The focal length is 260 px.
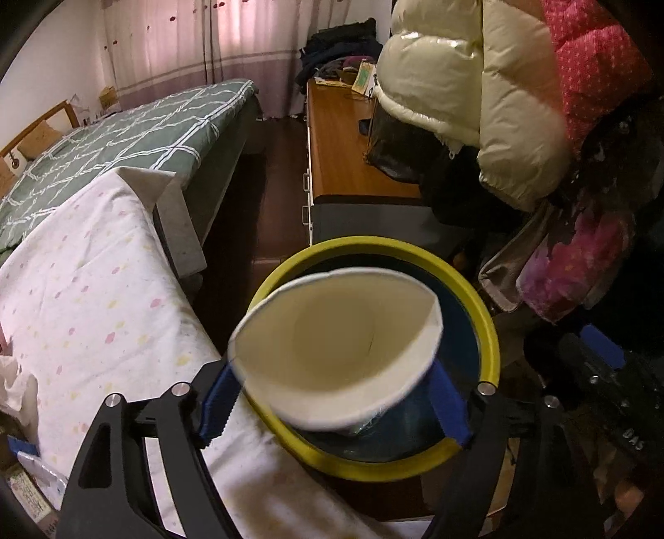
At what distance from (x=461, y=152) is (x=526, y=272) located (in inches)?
6.88

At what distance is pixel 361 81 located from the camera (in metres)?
1.199

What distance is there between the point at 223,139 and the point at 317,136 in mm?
613

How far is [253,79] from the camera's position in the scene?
1.973 metres

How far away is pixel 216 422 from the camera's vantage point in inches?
2.70

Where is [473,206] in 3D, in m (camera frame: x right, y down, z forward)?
(0.228, -0.105, 0.349)

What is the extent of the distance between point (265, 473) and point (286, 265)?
18.7cm

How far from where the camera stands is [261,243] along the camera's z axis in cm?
131.6

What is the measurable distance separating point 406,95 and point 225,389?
0.334 m

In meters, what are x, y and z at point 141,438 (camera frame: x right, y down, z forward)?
(-0.065, 0.057, 0.056)

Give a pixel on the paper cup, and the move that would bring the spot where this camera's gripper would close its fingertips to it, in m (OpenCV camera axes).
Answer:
(335, 353), offset (0.003, 0.000, -0.023)

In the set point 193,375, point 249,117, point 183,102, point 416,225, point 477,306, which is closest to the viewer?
point 193,375

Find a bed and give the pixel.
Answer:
(124, 137)

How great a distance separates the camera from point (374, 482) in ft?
0.451

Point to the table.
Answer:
[96,290]

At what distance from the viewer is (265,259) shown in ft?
4.118

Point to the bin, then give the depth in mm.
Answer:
[491, 331], 212 mm

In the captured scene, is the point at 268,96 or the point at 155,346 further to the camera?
the point at 268,96

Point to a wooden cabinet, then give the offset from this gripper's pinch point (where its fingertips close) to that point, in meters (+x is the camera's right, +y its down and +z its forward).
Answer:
[344, 140], offset (0.049, -0.463, 0.617)

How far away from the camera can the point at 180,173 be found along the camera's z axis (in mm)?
662

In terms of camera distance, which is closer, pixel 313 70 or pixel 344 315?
pixel 344 315

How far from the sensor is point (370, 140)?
2.023 feet
